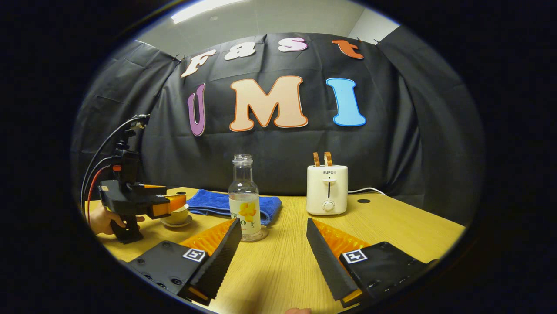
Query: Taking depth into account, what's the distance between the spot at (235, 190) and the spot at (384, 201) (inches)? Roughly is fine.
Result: 21 inches
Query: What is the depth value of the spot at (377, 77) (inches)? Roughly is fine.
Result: 19 inches
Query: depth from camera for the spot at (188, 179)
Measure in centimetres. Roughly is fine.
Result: 69 centimetres
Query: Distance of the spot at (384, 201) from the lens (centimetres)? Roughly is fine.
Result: 41 centimetres
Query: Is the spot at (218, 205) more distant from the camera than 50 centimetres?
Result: no
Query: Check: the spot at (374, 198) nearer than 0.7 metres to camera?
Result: yes
